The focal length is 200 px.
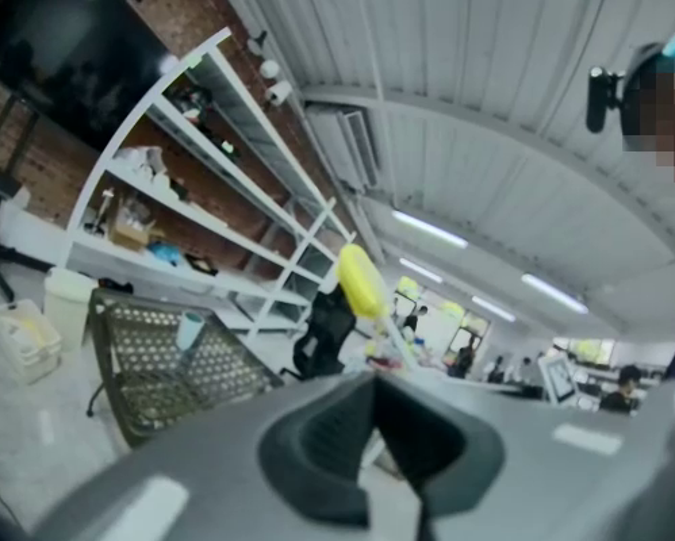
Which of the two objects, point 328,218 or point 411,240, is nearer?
point 328,218

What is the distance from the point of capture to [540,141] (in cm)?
90.4

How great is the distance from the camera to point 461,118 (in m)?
1.147

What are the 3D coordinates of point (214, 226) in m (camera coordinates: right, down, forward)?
(-0.924, -0.322, 1.436)

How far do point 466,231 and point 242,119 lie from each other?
10.139ft

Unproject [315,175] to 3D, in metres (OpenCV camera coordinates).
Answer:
(-0.343, -1.386, 2.845)

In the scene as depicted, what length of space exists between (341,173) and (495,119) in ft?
7.161

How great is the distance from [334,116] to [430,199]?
5.644 ft

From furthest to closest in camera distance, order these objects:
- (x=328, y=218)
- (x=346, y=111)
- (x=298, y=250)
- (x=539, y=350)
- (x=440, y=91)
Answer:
1. (x=539, y=350)
2. (x=328, y=218)
3. (x=298, y=250)
4. (x=346, y=111)
5. (x=440, y=91)

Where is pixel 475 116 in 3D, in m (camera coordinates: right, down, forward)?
(1.006, -1.201, 1.113)

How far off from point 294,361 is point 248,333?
971mm

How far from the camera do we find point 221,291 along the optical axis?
2.427m

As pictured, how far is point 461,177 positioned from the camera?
6.327 ft

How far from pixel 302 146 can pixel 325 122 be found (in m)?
0.526

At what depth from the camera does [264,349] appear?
7.593 feet

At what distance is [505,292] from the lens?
368.4cm

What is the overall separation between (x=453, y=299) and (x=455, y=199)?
4057mm

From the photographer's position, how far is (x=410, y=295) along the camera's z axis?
5.905 meters

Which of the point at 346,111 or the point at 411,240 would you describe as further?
the point at 411,240

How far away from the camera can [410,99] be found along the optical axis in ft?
4.404

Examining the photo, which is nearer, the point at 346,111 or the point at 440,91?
the point at 440,91

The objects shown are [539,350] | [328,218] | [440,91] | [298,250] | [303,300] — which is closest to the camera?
[440,91]

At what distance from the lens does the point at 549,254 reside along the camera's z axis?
5.995ft
